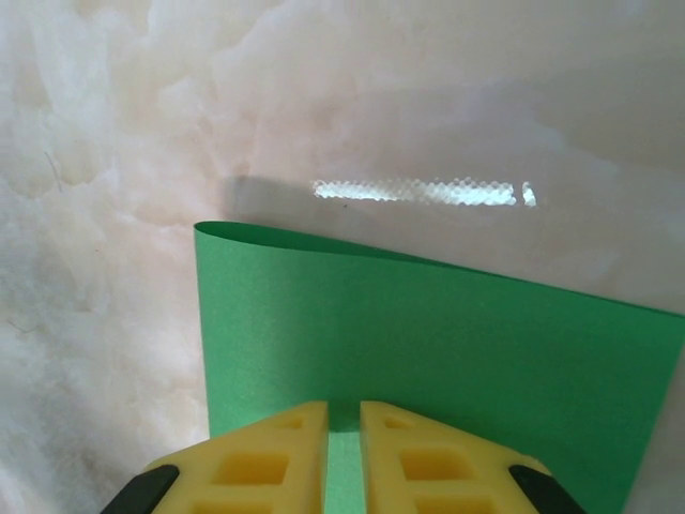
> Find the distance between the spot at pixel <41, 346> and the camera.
That's 168 millimeters.
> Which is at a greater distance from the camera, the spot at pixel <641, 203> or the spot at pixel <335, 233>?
The spot at pixel <335, 233>, I'd say.
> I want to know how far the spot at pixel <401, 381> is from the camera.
86 millimeters.
